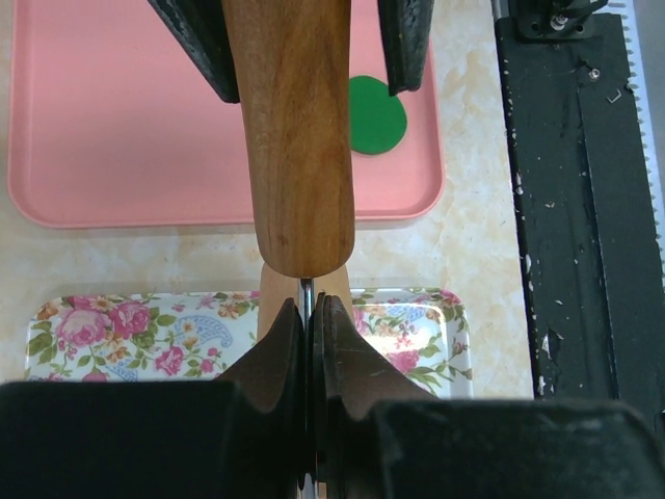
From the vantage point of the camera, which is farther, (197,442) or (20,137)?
(20,137)

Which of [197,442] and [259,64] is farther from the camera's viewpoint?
[259,64]

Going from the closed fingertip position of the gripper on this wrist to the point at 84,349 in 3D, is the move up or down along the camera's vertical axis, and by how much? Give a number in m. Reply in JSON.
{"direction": "down", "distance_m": 0.048}

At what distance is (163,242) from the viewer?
31.3cm

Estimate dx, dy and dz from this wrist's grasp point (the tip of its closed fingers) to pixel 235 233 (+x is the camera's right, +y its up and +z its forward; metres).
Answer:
(-0.065, 0.031, 0.174)

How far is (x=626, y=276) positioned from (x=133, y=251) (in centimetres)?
38.0

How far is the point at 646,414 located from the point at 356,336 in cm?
35.6

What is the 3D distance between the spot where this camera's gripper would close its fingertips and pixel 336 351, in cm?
5.3

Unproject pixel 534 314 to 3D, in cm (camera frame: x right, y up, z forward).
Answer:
(15.6, -5.0, 35.3)

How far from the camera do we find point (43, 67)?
0.32 metres

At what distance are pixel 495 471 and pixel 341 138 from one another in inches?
3.50

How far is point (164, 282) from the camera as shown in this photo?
1.015 ft

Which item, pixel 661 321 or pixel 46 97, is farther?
pixel 661 321

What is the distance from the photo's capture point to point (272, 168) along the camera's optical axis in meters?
0.11

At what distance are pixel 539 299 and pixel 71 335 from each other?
13.49 inches

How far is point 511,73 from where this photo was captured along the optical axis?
0.38 meters

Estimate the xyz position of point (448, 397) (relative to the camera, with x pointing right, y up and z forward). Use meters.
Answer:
(0.009, -0.011, 0.034)

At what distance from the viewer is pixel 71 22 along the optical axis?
1.055 feet

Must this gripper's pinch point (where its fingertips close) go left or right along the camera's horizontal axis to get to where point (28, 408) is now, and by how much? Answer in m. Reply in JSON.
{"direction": "left", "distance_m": 0.016}

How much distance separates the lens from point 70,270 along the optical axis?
0.30 m

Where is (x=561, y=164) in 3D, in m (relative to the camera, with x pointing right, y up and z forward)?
(0.188, 0.070, 0.373)

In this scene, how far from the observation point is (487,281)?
35.2cm

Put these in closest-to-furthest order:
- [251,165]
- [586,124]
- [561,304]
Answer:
[251,165] < [561,304] < [586,124]

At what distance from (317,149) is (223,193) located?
0.764 feet

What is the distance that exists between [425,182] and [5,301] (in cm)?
31.0

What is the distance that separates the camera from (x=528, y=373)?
0.35 metres

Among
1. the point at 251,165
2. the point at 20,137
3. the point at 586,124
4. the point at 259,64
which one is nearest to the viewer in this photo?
the point at 259,64
